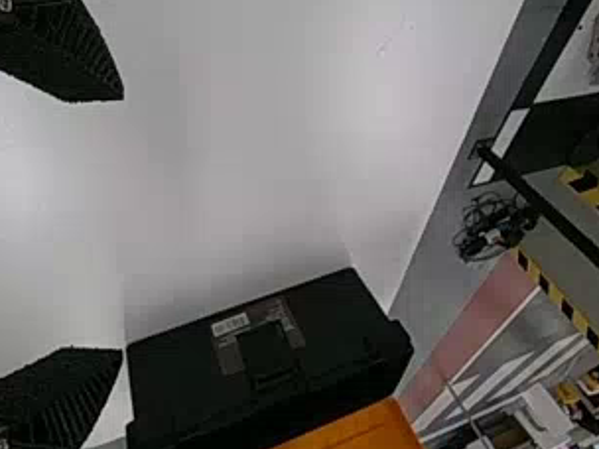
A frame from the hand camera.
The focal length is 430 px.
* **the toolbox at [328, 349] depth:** 0.531 m
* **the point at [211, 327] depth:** 0.555 m
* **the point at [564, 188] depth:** 2.374 m
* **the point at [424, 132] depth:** 0.481 m
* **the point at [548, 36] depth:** 1.547 m
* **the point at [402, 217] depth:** 0.590 m
